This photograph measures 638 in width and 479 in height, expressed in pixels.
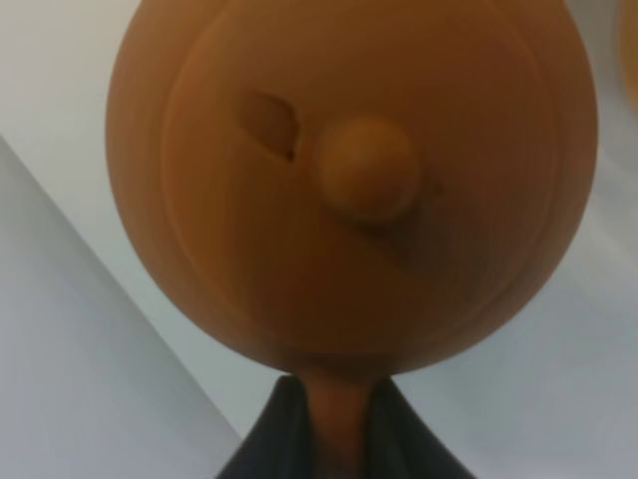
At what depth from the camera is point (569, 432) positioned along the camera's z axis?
22.2 centimetres

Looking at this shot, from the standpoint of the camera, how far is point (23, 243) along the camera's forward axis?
32.8 cm

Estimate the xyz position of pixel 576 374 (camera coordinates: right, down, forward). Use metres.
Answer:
(0.087, 0.045, 0.210)

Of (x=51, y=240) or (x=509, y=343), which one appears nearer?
(x=509, y=343)

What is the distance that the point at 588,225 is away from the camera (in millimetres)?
185

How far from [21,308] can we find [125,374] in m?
0.07

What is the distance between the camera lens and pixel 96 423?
32.7 cm

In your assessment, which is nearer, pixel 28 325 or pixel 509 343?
pixel 509 343

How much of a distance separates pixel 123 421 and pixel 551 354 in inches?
8.98

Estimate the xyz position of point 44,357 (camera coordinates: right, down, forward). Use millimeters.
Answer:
(-150, 61, 327)

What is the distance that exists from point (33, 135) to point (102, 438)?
0.530 ft

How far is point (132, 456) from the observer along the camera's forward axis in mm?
326

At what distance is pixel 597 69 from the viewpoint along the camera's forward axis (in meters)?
0.17

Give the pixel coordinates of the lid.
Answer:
[369, 170]

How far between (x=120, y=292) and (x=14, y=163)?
0.09 meters

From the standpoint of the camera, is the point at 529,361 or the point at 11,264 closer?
the point at 529,361

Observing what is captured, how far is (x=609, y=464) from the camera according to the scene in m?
0.22

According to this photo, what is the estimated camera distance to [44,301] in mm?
326
